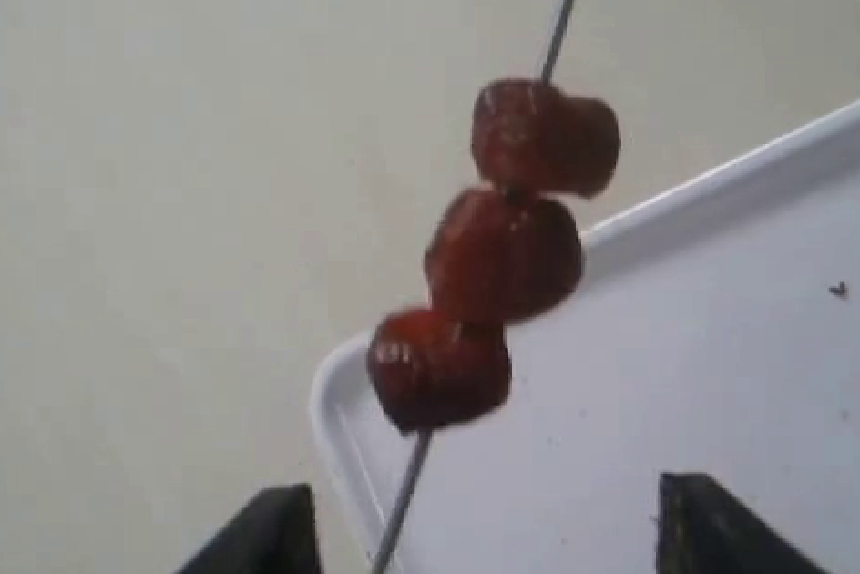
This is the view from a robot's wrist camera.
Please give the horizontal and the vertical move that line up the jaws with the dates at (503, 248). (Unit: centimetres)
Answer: Right by 0.4 cm, up by 2.6 cm.
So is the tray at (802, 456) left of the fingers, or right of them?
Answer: Right.
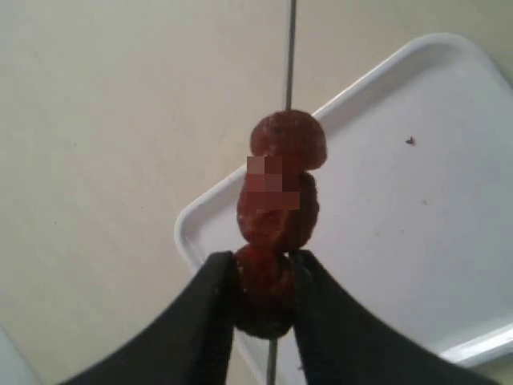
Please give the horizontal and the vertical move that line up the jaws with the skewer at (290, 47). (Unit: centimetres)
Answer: Right by 2.3 cm, up by 5.8 cm.
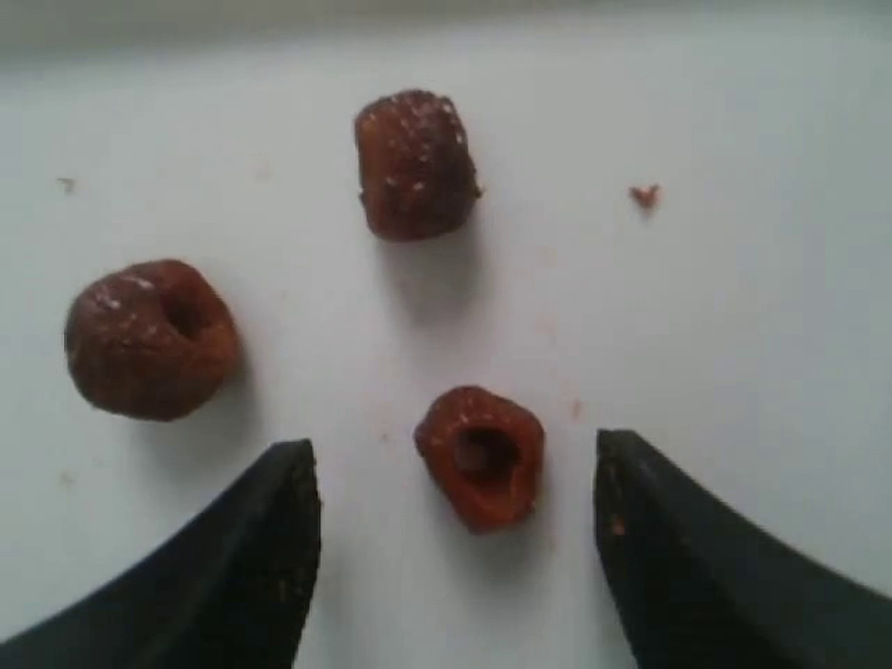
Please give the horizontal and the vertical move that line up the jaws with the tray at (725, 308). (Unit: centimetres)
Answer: Right by 5.1 cm, up by 2.6 cm.
